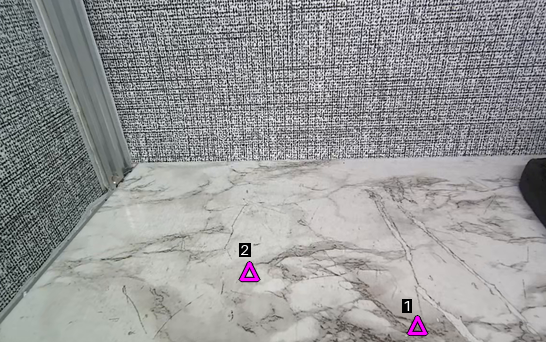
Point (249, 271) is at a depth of 28 cm.
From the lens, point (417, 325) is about 23 cm away.
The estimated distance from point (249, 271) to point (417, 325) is 14 cm.
